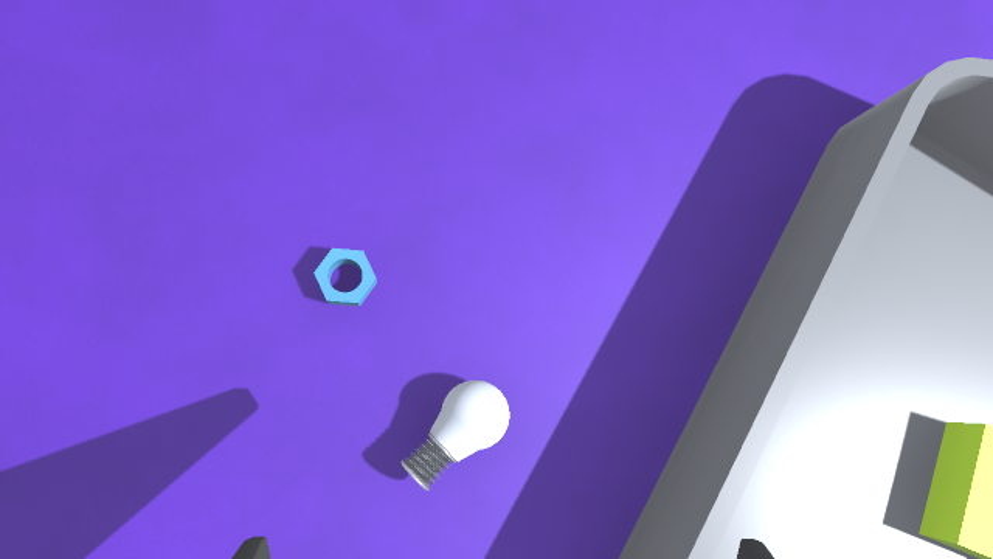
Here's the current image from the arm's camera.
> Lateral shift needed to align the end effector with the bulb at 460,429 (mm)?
Something like 12 mm to the left.
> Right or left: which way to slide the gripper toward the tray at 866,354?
Right, I think.
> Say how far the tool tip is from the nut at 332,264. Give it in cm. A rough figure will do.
12 cm in a straight line.
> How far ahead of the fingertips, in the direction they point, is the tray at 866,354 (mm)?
117 mm or so.
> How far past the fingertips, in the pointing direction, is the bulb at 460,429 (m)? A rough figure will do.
Looks like 0.08 m.
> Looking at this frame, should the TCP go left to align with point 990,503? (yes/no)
No.
